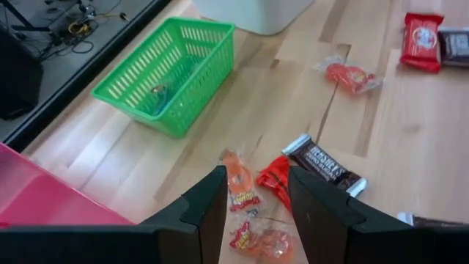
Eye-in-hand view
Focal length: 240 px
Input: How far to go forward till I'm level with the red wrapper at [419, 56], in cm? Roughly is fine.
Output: Approx. 17 cm.
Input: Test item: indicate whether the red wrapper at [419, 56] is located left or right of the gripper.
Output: It's right for the red wrapper at [419, 56].
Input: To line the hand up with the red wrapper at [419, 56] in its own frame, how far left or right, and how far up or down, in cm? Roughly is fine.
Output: It's 18 cm right and 5 cm up in the gripper's frame.
